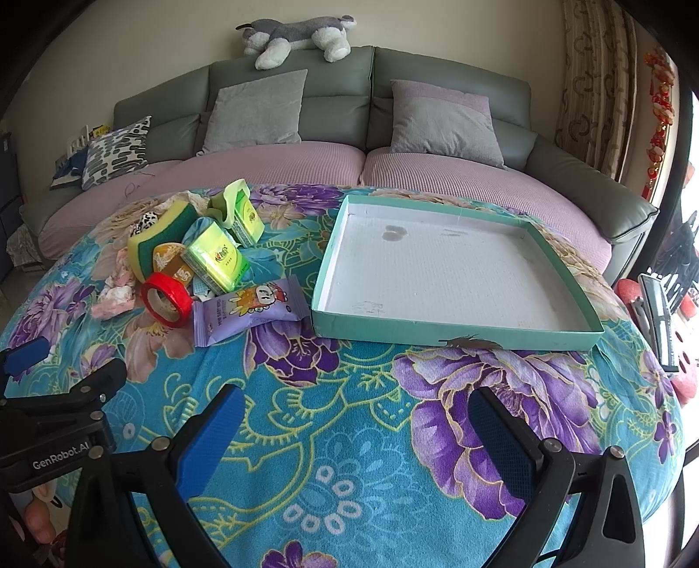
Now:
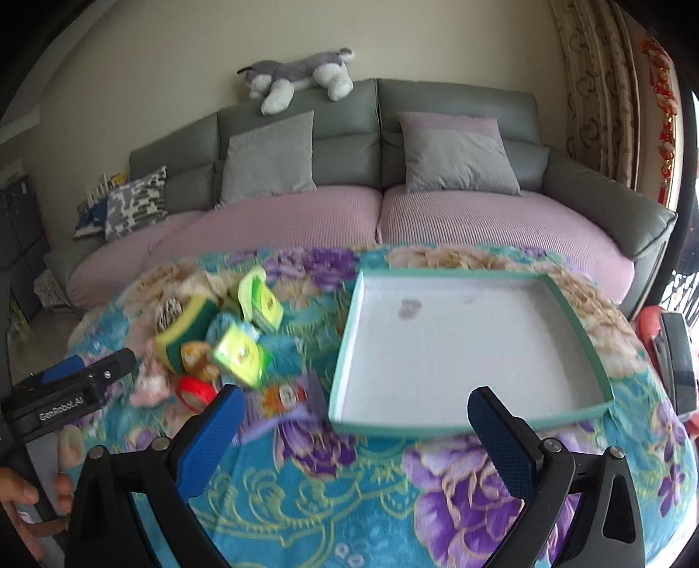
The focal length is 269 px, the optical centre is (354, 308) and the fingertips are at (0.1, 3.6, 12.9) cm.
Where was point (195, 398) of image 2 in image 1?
[162, 300]
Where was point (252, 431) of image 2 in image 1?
[221, 330]
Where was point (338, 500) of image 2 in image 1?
[319, 410]
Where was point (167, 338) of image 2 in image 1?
[142, 237]
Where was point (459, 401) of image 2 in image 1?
[449, 315]
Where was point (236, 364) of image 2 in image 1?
[212, 265]
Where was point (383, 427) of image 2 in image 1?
[371, 326]
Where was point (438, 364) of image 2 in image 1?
[426, 280]
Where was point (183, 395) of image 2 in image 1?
[149, 298]
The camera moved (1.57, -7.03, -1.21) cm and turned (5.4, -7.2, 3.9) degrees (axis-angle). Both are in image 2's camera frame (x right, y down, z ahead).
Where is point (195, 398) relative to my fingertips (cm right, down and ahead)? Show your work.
In image 1: (162, 300)
Lens distortion: too large to triangulate
Depth ~ 23.9 cm
Right of the camera ~ -17.0 cm
Down from the camera ~ 9.6 cm
Offset = (right, down, depth) - fingertips = (-17.0, 9.6, 23.9) - (0.1, 3.6, 12.9) = (-17.1, 6.0, 11.0) cm
Between the fingers? no
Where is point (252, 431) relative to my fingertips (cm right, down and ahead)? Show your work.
In image 1: (221, 330)
Lens distortion: too large to triangulate
Depth ~ 21.5 cm
Right of the camera ~ -9.3 cm
Down from the camera ~ 11.3 cm
Offset = (right, down, depth) - fingertips = (-9.3, 11.3, 21.5) - (0.1, 3.6, 12.9) = (-9.4, 7.7, 8.6) cm
Between the fingers? no
